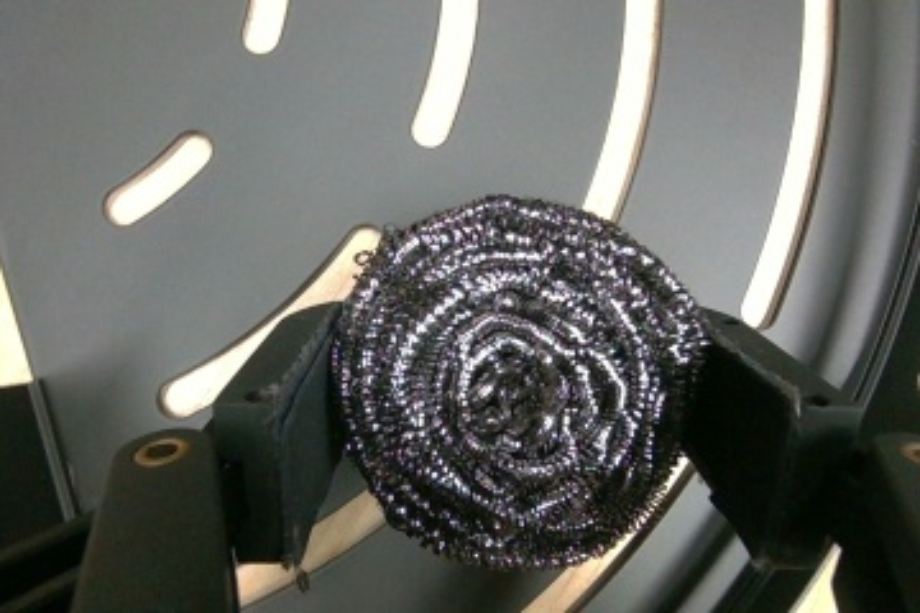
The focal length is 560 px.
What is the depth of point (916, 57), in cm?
12.5
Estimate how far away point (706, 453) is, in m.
0.086
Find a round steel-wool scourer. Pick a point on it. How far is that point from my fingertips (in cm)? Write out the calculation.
Where the fingertips would meet: at (504, 343), depth ≈ 11.4 cm
Round steel-wool scourer: at (520, 346), depth ≈ 7.7 cm
Forward = object depth − fingertip depth = 7.7 − 11.4 = -3.7 cm
Right of the fingertips ≈ -0.1 cm
Down from the fingertips ≈ -0.2 cm
Total distance = √(forward² + right² + down²) = √((-3.7)² + (-0.1)² + (-0.2)²) = 3.7 cm
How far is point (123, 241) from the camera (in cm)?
11.5
